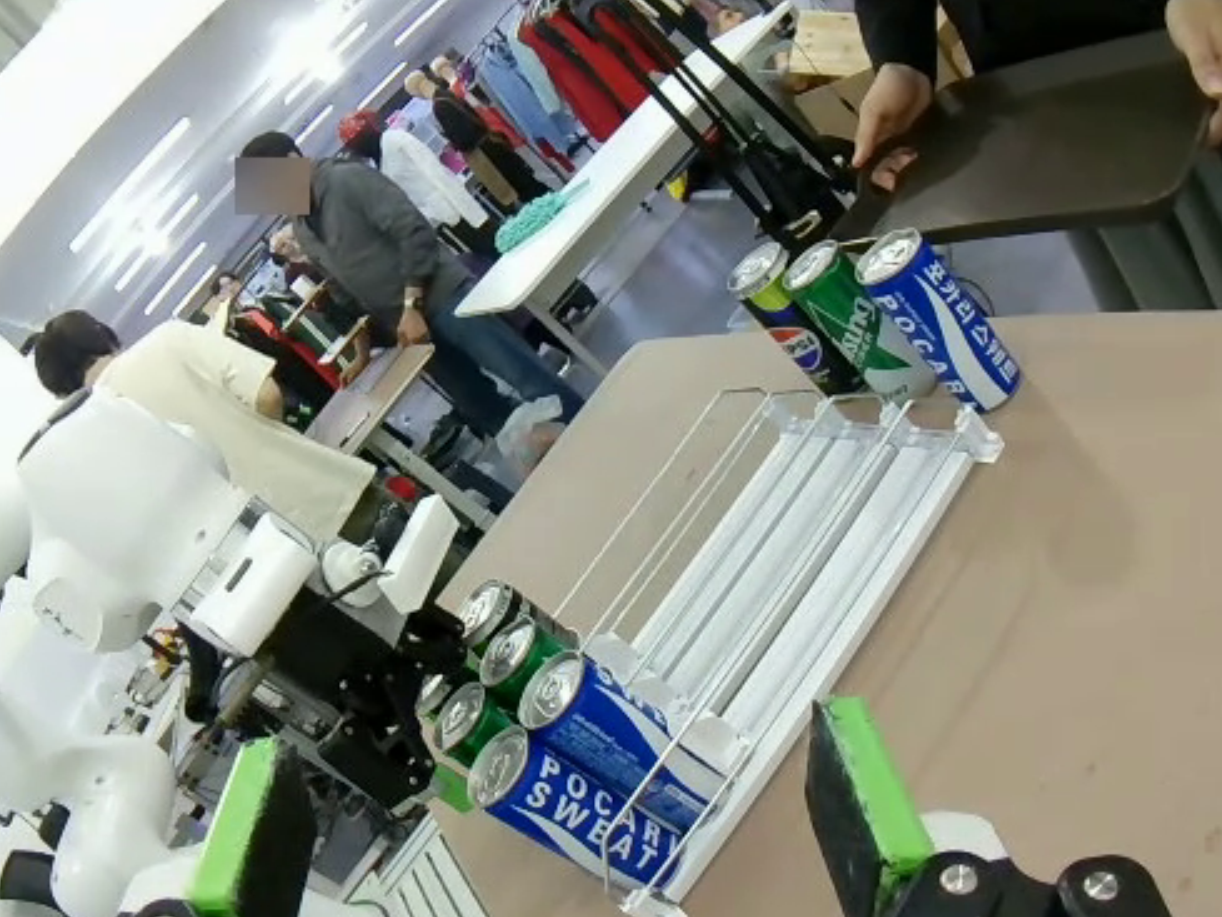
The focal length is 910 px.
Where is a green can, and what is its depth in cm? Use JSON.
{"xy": [825, 283], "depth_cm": 61.2}
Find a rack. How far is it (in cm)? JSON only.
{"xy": [790, 508], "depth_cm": 67.9}
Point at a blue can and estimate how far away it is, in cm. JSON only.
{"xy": [576, 708], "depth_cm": 47.8}
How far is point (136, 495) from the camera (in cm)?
45.4
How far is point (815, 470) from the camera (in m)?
0.685
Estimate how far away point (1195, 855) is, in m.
0.299
